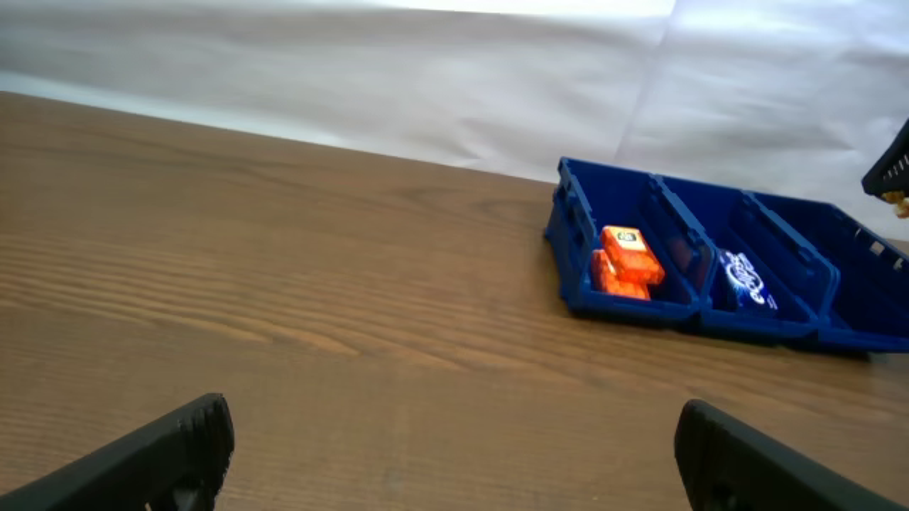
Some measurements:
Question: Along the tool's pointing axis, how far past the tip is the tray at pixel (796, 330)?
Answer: 250 mm

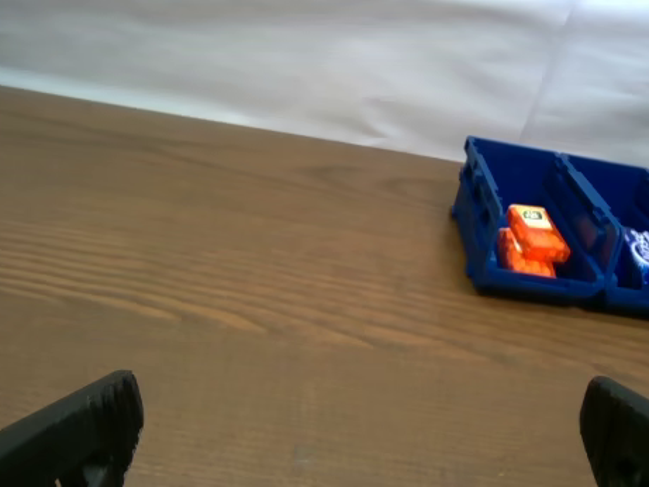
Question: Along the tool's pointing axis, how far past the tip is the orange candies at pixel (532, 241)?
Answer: 281 mm

